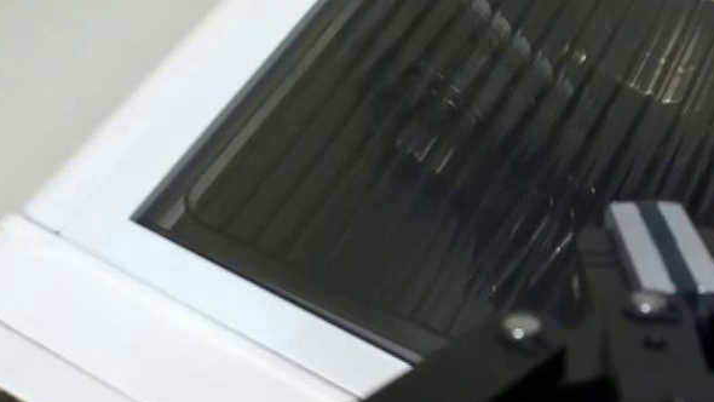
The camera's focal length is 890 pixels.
Looking through the camera, the surface at column 217, row 170 is about 31.0 cm away.
The 3D distance between the surface at column 217, row 170 and the surface at column 414, row 55 comes to 8.5 cm.
Depth comparison of the surface at column 23, row 171 and the surface at column 468, row 99: the farther is the surface at column 23, row 171.
From where the picture was taken, the surface at column 219, row 16 is about 34.2 cm away.
The camera is separated from the surface at column 243, row 73 by 32.7 cm.
